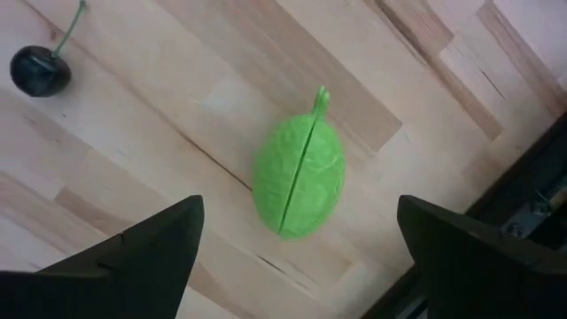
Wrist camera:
If the dark cherry seen at (40, 72) got shoved away from the green lime-like fruit seen at (299, 173), would it move to the right from the camera's view?
no
If the green lime-like fruit seen at (299, 173) started tipping sideways toward the dark cherry seen at (40, 72), which side of the green lime-like fruit seen at (299, 173), right or left as the camera sees it, would need a brace?
left
